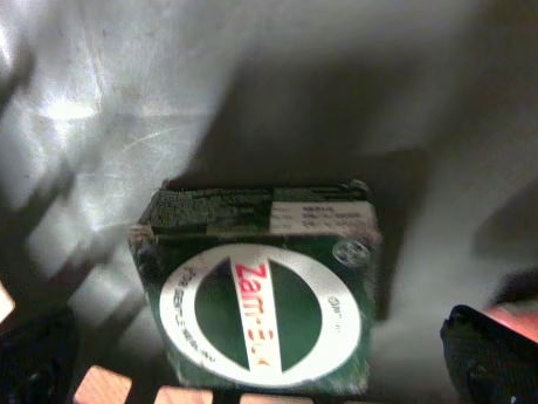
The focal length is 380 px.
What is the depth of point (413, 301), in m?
0.126
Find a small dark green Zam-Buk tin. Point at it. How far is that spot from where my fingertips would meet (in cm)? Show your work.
Where the fingertips would meet: pixel (253, 328), depth ≈ 9.5 cm
Small dark green Zam-Buk tin: pixel (255, 257), depth ≈ 9.4 cm
Forward = object depth - fingertip depth = 9.4 - 9.5 = -0.1 cm
Right of the fingertips ≈ 0.1 cm
Down from the fingertips ≈ -1.8 cm
Straight-line distance = √(forward² + right² + down²) = √((-0.1)² + 0.1² + (-1.8)²) = 1.8 cm
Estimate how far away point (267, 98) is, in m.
0.098
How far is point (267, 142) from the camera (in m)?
0.104
